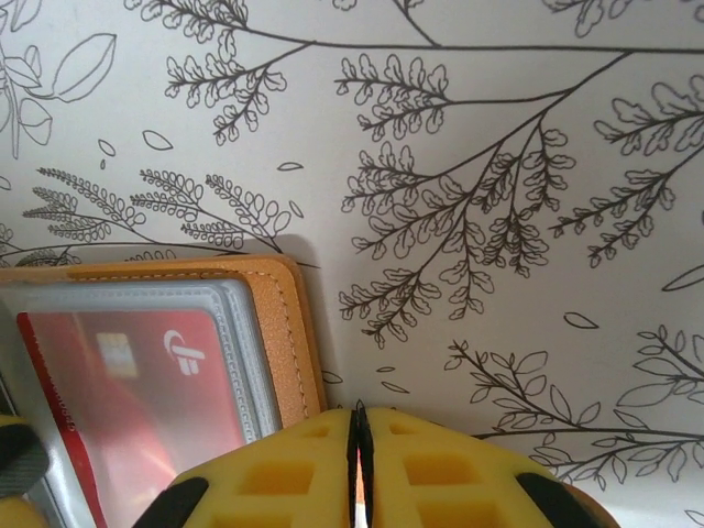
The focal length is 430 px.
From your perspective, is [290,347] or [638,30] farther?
[290,347]

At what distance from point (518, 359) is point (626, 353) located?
18 mm

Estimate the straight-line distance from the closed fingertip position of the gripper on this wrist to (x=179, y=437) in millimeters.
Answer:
43

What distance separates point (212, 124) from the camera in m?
0.08

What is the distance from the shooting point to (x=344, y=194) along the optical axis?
0.08m

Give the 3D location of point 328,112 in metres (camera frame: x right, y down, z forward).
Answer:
(-0.005, -0.026, 0.075)

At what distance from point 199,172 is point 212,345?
0.04m

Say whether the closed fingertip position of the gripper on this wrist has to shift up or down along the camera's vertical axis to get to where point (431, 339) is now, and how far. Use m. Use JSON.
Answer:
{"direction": "up", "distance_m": 0.021}

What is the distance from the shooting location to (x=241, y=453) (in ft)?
0.23

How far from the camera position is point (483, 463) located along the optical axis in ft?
0.22

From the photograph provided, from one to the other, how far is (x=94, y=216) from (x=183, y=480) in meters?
0.06

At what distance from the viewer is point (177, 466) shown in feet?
0.34

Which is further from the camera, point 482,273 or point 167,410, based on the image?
point 167,410

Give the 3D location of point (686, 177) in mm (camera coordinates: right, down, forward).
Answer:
(49, -13, 63)

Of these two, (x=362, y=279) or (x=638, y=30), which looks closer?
(x=638, y=30)

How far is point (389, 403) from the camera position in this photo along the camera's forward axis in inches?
3.56

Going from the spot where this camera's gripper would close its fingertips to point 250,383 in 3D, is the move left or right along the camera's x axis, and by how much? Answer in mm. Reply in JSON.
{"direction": "left", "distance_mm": 23}

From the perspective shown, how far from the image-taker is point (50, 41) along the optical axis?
3.38 inches

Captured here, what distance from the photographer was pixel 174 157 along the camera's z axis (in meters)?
0.09

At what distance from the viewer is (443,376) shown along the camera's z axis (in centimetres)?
8.5

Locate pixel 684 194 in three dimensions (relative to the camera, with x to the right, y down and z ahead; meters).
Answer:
(0.049, -0.010, 0.063)

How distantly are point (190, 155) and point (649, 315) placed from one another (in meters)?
0.09

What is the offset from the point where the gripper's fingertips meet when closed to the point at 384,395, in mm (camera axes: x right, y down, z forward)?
(5, -8, -3)

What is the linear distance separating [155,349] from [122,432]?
0.099 feet

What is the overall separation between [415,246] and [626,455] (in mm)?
56
